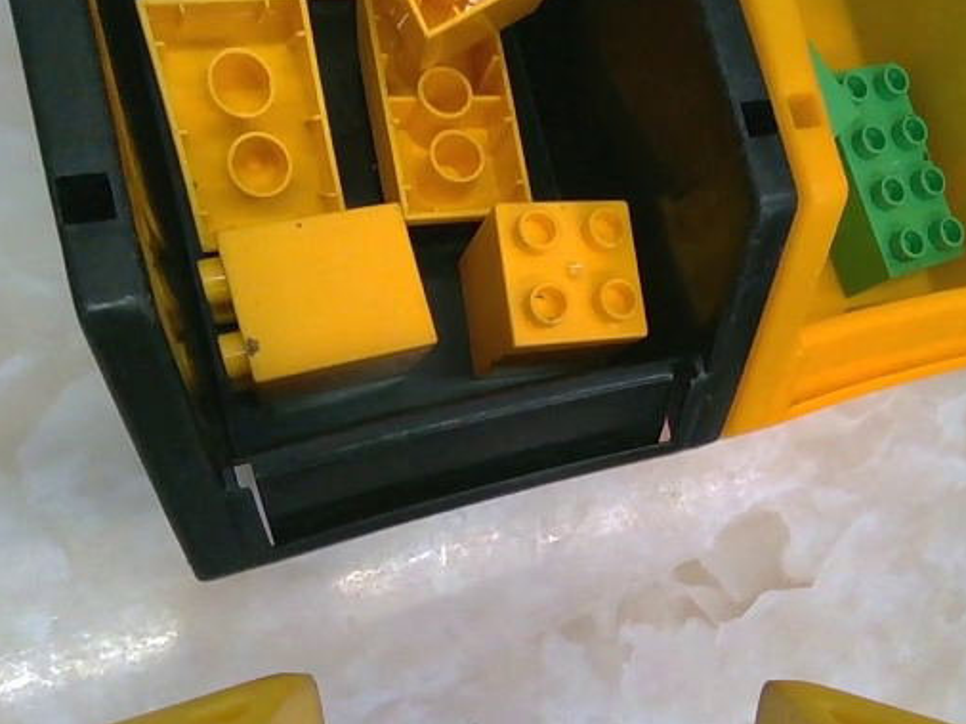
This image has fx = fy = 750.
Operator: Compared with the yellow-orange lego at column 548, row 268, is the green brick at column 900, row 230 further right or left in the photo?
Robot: Right
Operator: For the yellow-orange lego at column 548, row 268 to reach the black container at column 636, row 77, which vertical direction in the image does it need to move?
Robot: Up
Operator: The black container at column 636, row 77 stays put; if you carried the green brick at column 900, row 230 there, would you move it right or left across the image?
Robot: Left
